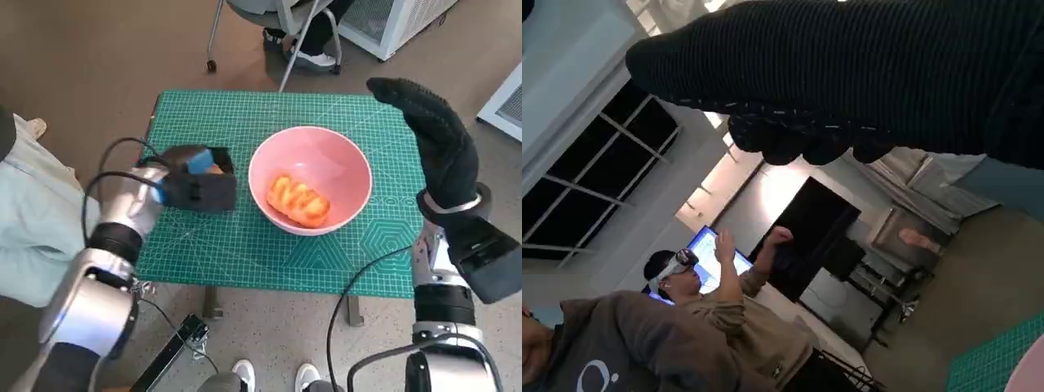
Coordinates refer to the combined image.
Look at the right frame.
The dark glove at (x=848, y=73) appears at a camera distance of 6.8 cm.
From where the picture was taken, the surface at (x=623, y=327) is about 58.5 cm away.
Of the surface at (x=1013, y=51) and the surface at (x=774, y=369), the one with the larger depth is the surface at (x=774, y=369).
Along the camera's viewing axis, the surface at (x=925, y=77) is 6.2 cm out.
The distance from the camera to the surface at (x=659, y=77) comes out to 8.8 cm.
The dark glove at (x=848, y=73) and the surface at (x=774, y=369) sit about 103.9 cm from each other.
The depth at the surface at (x=605, y=351) is 57.0 cm.
